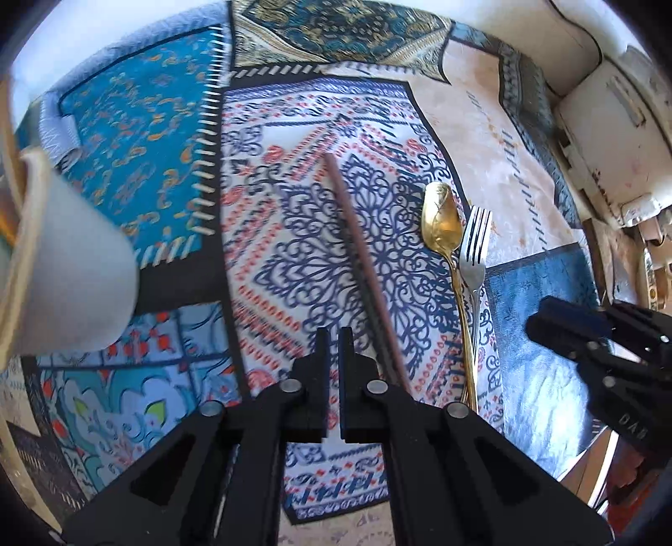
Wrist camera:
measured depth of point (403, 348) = 0.142 m
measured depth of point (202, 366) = 0.118 m
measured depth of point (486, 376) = 0.148 m
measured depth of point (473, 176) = 0.182 m
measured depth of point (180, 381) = 0.113 m
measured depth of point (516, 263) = 0.176 m
